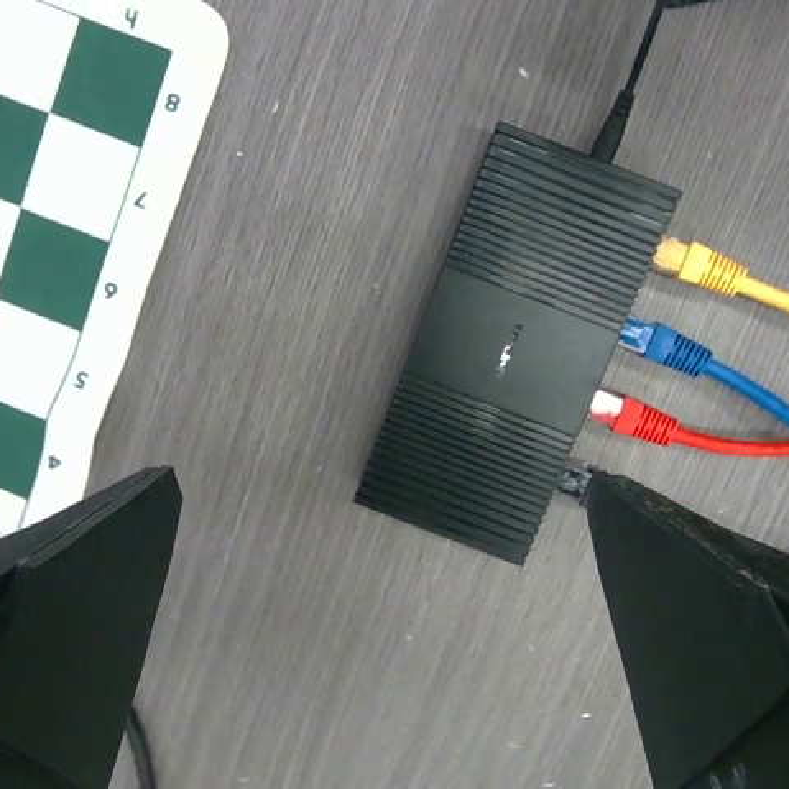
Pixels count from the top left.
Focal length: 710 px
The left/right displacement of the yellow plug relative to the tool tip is 104 mm to the right.
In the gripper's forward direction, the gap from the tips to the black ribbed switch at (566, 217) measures 114 mm.
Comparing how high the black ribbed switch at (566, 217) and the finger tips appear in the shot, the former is higher.
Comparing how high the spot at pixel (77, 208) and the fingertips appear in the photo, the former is higher.
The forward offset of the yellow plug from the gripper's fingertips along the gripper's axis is 109 mm.
